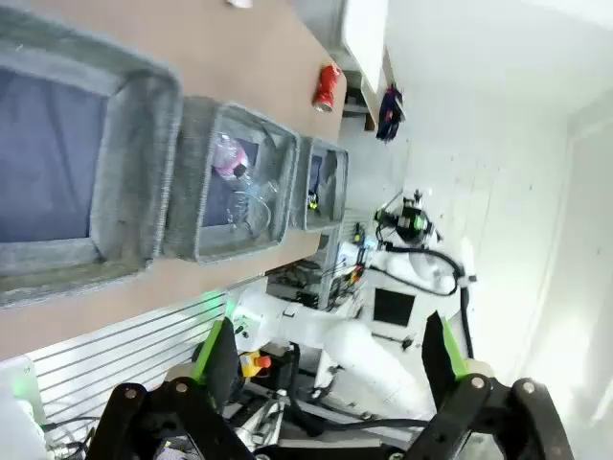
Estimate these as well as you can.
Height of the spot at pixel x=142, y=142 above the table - 0.042 m
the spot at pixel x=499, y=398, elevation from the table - 0.382 m
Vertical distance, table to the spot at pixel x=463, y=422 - 0.369 m
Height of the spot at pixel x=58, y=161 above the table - 0.000 m
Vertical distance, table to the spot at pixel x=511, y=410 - 0.386 m
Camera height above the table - 0.346 m
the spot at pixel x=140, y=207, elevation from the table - 0.053 m
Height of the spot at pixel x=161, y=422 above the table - 0.289 m
